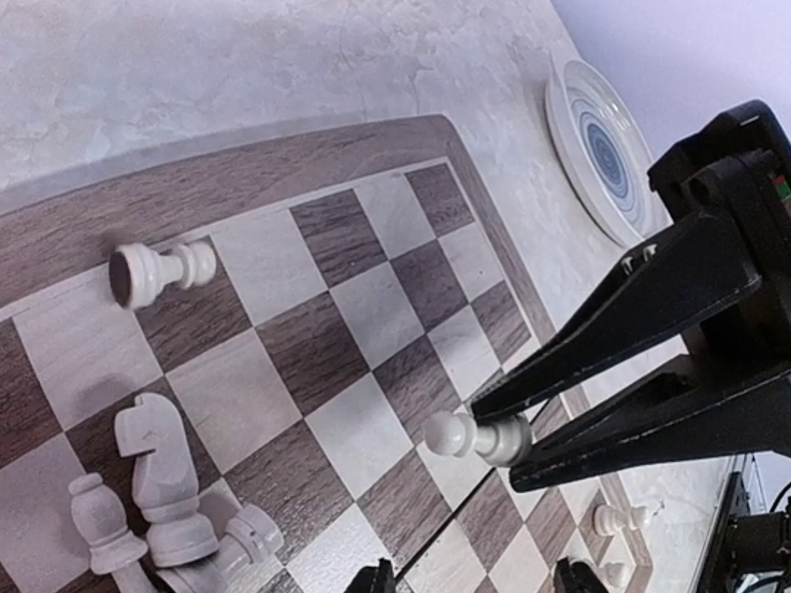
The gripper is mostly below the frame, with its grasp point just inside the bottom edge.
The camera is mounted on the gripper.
the pawn at (140, 272) L-R distance from jaws: left by 77 millimeters
the pawn at (140, 272) forward distance from tips along the gripper's pointing direction: 37 millimeters
Image-frame vertical shift to point the jaws at the pawn at (140, 272): up
